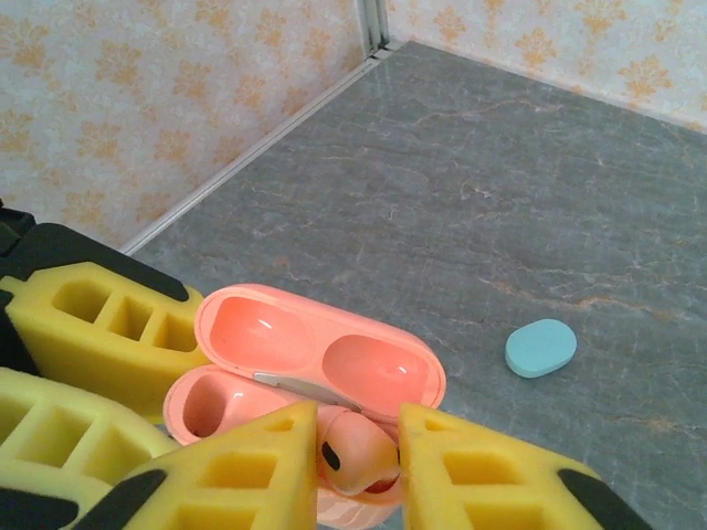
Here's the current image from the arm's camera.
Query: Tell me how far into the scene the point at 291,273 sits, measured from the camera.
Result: 19.0 in
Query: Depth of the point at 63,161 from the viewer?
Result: 20.3 in
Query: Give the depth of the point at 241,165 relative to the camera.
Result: 23.8 in
